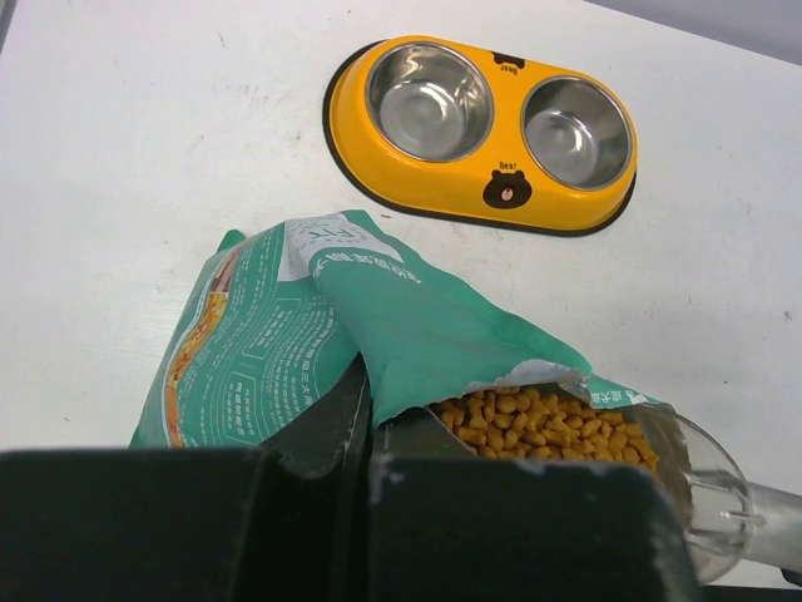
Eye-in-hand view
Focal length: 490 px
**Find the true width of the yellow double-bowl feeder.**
Looks like 18.8 centimetres.

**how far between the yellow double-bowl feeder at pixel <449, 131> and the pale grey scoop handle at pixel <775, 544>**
approx 47.6 centimetres

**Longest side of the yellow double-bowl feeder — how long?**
Roughly 35.4 centimetres.

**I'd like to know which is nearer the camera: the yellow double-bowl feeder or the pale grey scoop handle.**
Closer: the pale grey scoop handle

